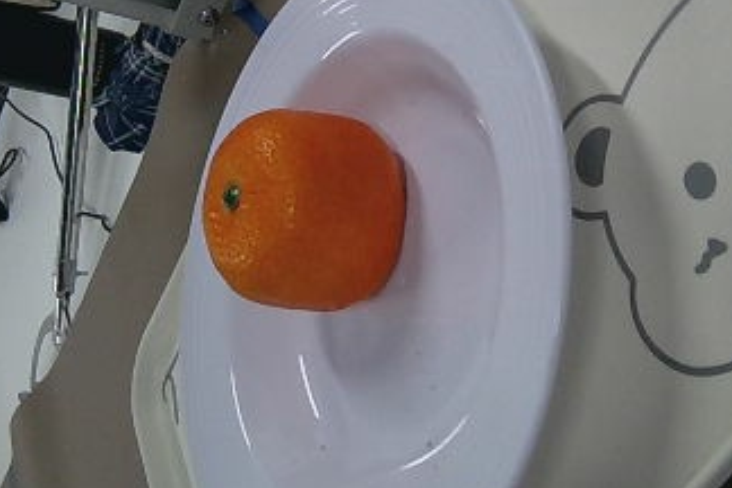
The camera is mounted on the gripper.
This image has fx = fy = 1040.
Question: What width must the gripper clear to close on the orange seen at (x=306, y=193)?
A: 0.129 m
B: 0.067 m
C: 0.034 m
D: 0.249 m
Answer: B

